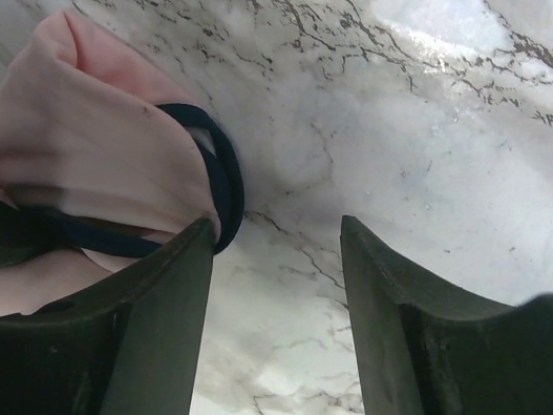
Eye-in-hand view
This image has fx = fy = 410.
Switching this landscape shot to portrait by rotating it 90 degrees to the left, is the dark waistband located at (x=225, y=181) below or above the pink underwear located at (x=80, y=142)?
above

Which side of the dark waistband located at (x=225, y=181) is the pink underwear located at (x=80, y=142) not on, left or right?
right

